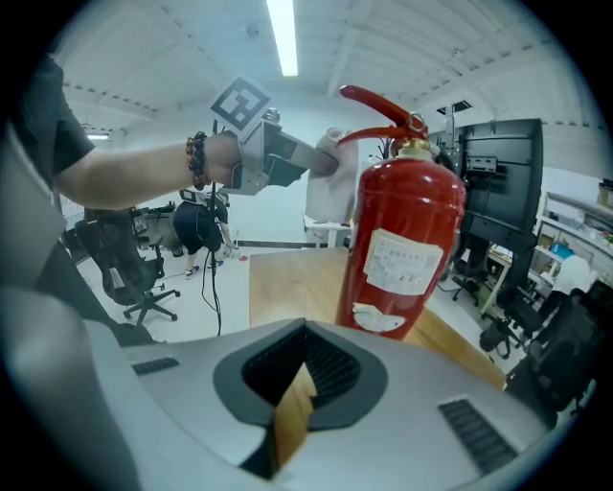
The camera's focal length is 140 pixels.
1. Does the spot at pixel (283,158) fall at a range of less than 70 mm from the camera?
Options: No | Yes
No
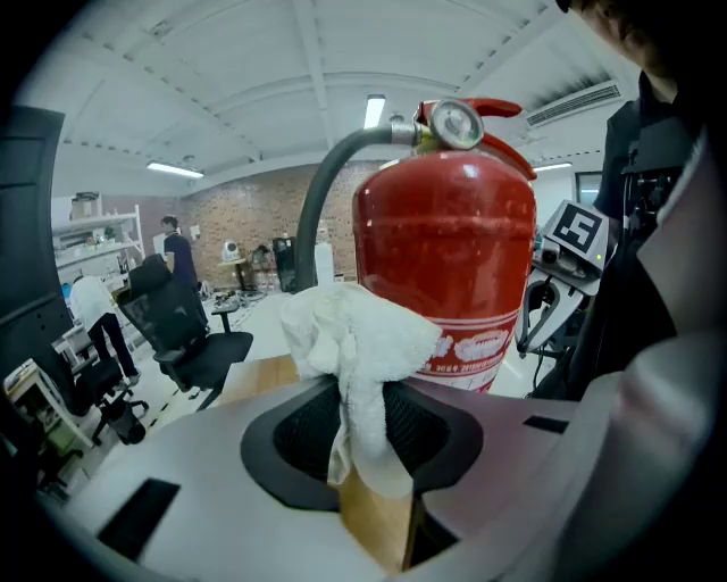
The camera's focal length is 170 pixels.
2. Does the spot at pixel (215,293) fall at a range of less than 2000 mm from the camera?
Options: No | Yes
No
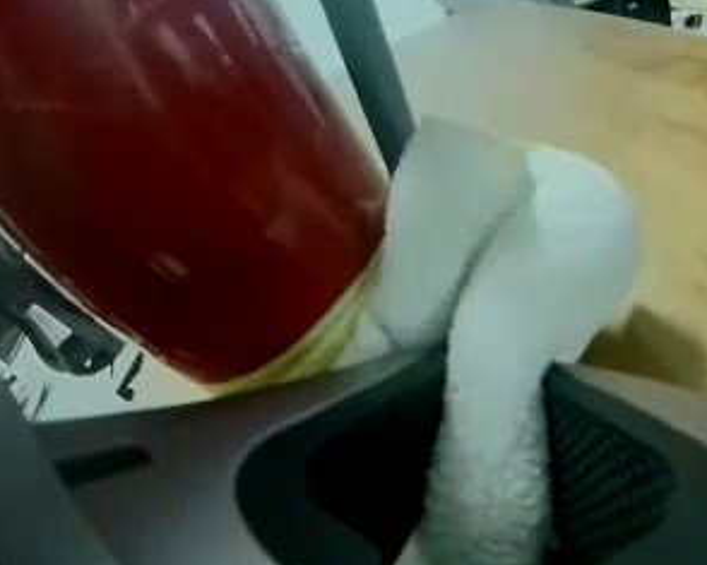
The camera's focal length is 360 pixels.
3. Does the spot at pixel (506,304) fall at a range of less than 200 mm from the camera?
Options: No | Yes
Yes
